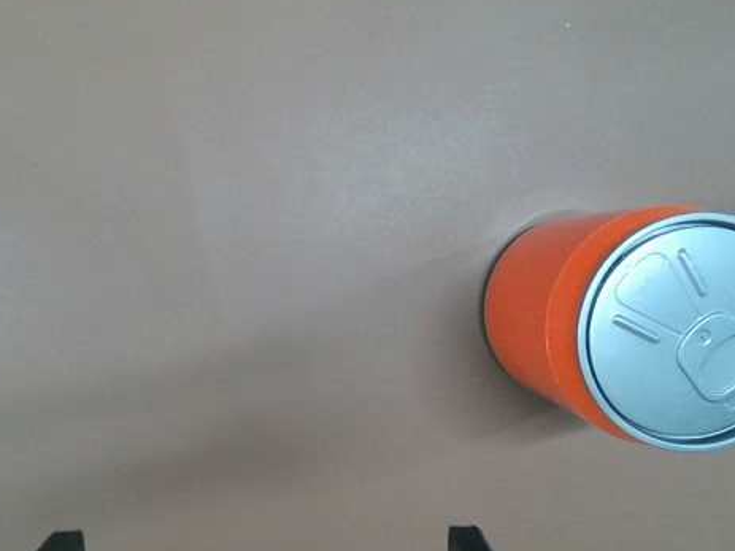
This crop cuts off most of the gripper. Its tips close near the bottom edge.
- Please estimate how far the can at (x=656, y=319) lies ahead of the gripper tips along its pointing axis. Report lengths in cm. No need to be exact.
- 26cm
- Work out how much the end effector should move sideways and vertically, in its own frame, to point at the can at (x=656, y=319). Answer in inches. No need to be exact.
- right: 10in and up: 1in
